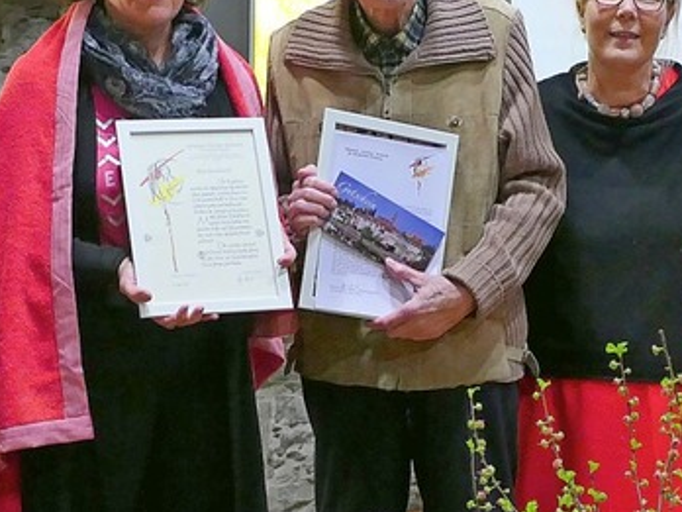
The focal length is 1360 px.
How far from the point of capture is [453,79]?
7.23 feet

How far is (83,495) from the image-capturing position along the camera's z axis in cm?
209

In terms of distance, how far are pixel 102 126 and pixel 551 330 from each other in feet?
2.84

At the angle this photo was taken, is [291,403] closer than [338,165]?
No

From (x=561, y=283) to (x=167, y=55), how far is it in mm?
789

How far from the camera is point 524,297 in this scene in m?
2.38

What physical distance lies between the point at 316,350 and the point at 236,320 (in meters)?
0.18

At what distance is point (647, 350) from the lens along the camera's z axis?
2337 mm

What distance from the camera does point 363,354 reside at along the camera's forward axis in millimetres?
2220

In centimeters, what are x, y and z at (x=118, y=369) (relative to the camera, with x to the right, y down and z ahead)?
(-34, 17, 208)

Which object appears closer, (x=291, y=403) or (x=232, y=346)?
(x=232, y=346)

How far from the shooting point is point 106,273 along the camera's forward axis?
6.61ft

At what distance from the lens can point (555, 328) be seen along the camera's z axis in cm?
238

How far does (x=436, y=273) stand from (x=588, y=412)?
401mm

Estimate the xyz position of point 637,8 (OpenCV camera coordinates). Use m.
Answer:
(0.51, -0.43, 2.33)

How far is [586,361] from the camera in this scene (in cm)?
235

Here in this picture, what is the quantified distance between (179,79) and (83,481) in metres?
0.64

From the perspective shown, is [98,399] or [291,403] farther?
[291,403]

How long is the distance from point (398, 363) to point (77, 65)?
70 centimetres

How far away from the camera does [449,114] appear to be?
219 centimetres

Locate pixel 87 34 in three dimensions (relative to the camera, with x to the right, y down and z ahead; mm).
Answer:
(-391, -341, 2080)
